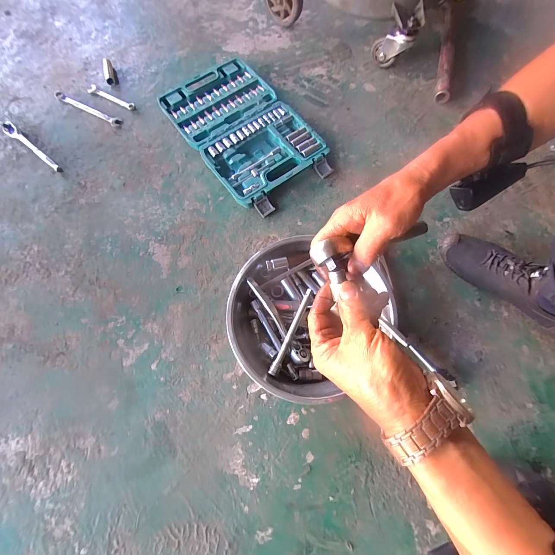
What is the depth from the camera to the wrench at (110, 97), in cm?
67.8
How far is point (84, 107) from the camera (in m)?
0.664
